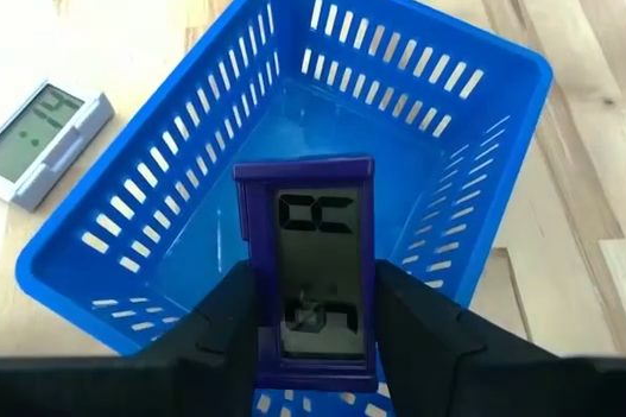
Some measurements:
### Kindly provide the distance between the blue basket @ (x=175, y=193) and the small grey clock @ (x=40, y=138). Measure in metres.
Estimated: 0.069 metres.

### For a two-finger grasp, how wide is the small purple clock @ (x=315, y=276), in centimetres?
Close to 2.8 centimetres.

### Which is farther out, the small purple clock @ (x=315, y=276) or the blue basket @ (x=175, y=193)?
Farther: the blue basket

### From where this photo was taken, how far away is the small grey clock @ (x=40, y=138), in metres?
It's about 0.168 metres away.

